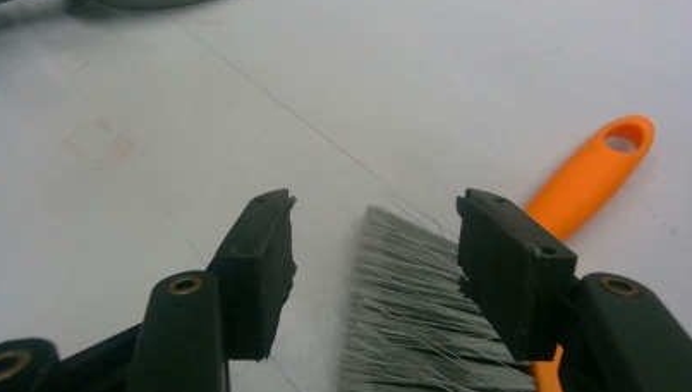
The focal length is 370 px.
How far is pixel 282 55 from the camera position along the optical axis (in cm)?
27.0

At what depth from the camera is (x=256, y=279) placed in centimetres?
7.1

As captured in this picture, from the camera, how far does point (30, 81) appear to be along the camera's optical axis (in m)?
0.269

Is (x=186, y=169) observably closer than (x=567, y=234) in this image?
No

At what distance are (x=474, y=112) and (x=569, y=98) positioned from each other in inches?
2.25

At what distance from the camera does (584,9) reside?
0.279 m

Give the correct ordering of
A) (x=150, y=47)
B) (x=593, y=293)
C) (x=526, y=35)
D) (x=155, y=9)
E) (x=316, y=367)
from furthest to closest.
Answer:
(x=155, y=9)
(x=150, y=47)
(x=526, y=35)
(x=316, y=367)
(x=593, y=293)

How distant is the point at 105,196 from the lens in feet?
0.655

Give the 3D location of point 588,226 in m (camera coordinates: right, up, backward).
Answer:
(0.110, -0.014, -0.170)

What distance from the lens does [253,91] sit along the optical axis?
0.247m

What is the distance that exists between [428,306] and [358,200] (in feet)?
0.205

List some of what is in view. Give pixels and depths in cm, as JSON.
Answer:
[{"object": "brush", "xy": [426, 336], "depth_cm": 14.5}]

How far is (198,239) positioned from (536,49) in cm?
24.6

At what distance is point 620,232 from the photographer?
6.55 inches

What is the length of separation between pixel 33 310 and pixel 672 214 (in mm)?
290

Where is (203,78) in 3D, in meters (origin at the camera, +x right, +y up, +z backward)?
(-0.100, 0.082, -0.260)

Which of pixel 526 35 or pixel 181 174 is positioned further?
pixel 526 35

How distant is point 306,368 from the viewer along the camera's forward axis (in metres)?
0.142
